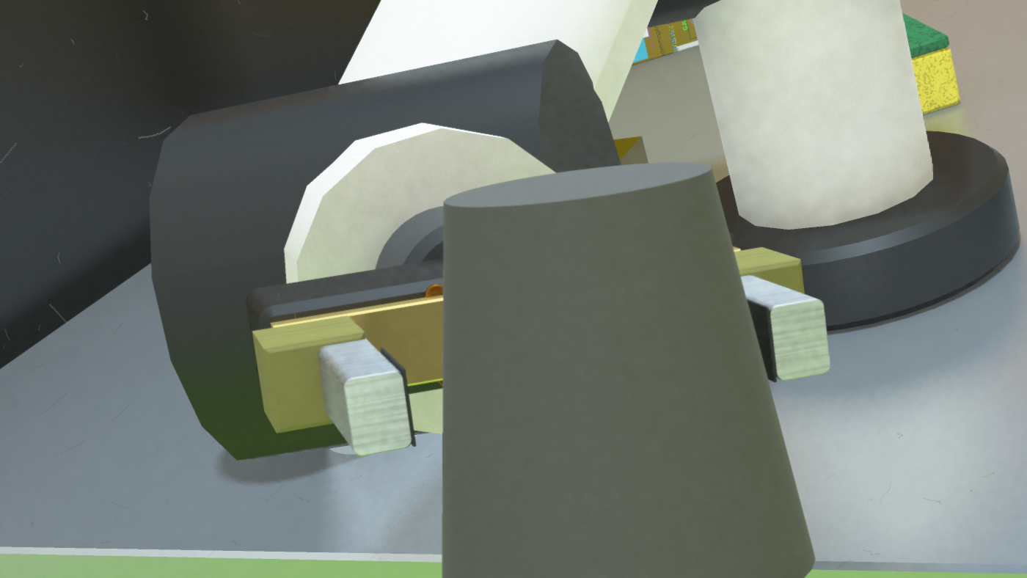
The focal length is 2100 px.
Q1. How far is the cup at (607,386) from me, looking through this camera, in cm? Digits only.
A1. 38.0

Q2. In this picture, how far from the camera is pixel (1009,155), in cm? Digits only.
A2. 97.5

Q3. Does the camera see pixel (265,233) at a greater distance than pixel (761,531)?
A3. Yes

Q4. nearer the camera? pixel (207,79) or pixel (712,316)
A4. pixel (712,316)

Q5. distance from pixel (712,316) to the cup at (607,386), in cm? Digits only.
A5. 2.5

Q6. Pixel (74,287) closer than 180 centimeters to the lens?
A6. Yes

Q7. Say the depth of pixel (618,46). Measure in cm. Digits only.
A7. 66.6

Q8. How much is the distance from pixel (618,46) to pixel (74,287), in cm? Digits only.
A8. 56.8

